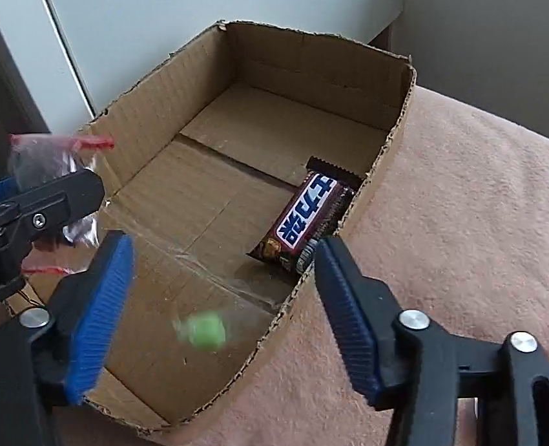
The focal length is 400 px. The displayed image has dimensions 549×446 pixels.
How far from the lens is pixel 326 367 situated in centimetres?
19.9

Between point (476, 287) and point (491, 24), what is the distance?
1.894 ft

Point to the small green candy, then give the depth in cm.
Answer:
[205,331], 21.0 cm

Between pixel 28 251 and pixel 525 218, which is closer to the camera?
pixel 28 251

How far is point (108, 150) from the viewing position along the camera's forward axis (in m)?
0.25

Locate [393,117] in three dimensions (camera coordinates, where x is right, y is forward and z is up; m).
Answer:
(0.088, 0.272, 0.072)

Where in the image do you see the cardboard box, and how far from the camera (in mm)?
[283, 94], 316 mm

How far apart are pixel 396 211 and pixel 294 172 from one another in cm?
7.4

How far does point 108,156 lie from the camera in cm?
25.4

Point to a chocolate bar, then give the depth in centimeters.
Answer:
(305, 226), 21.9 centimeters

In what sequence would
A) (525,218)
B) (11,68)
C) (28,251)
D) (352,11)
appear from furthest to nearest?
(352,11) → (525,218) → (11,68) → (28,251)

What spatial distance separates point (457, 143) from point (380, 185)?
7.6cm

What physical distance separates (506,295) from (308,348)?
12.0cm

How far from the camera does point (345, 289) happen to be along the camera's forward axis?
3.55 inches

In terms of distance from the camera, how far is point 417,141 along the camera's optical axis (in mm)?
282

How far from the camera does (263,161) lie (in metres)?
0.28

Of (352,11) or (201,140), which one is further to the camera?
(352,11)

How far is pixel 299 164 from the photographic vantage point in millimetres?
272

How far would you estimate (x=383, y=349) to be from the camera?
72 mm

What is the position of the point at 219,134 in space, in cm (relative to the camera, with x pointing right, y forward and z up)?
(-4.1, 29.5, 6.7)
